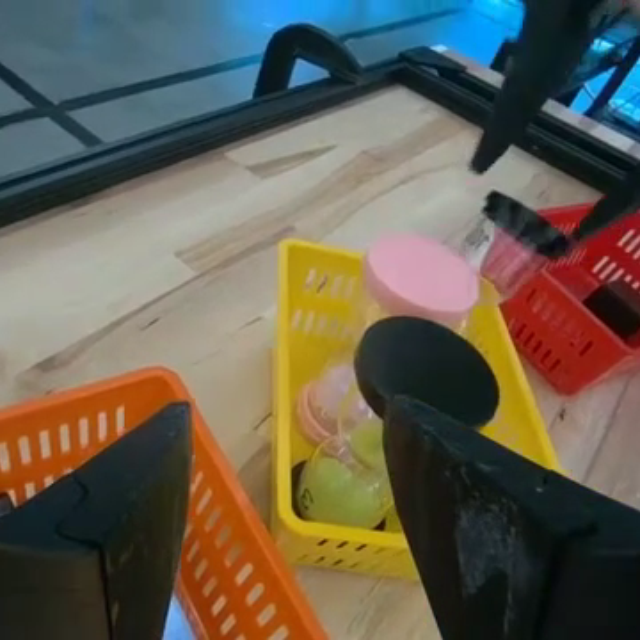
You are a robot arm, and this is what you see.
<question>remaining fingertip advance to the yellow basket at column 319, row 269? No need to be exact.</question>
<answer>189 mm.</answer>
<question>So if I just push forward from here, do I pass within 50 mm of the yellow basket?</question>
<answer>Yep.</answer>
